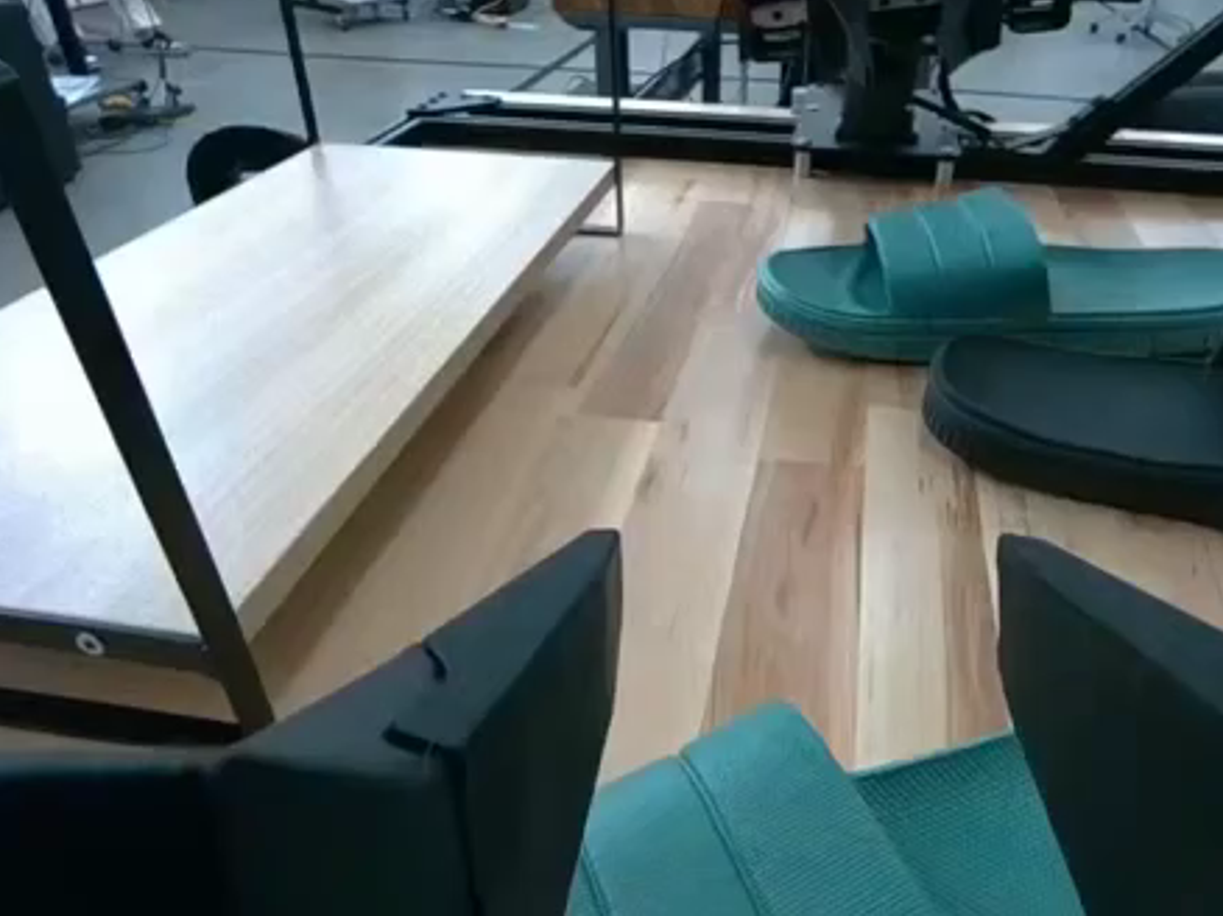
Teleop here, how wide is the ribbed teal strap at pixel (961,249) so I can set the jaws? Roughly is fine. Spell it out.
Eighty millimetres

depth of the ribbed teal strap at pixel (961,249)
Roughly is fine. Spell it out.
Four hundred forty-seven millimetres

